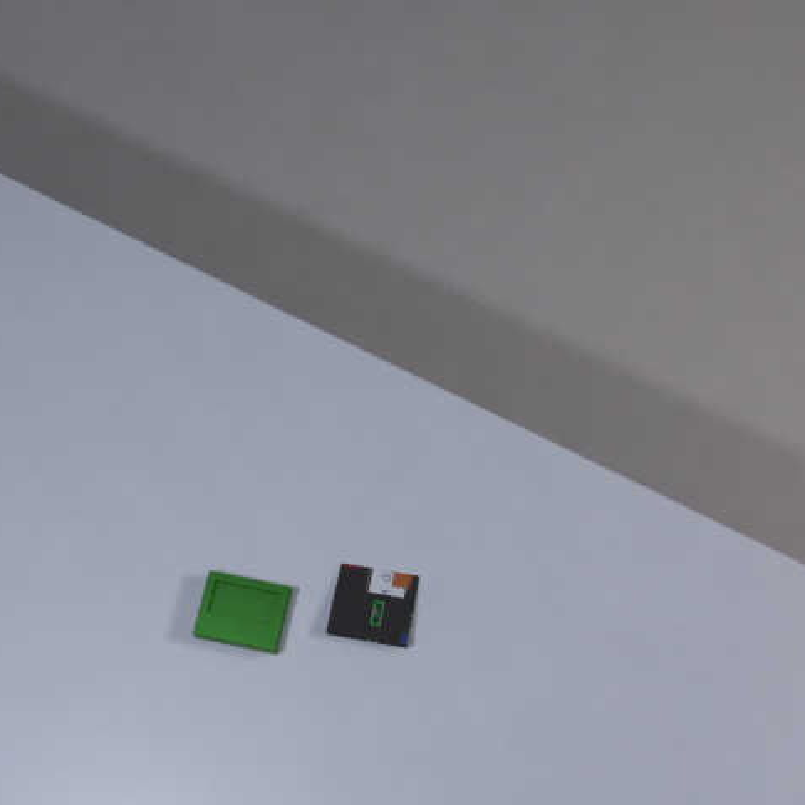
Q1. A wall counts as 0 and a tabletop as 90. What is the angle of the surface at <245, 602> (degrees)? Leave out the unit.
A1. 90

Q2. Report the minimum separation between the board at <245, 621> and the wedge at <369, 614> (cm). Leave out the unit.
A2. 3.5

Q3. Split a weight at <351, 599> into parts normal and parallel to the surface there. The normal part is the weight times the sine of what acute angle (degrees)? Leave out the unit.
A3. 78

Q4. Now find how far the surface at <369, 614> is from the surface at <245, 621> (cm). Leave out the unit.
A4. 9.9

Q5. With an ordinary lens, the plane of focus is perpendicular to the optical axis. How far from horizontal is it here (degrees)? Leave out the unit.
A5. 21

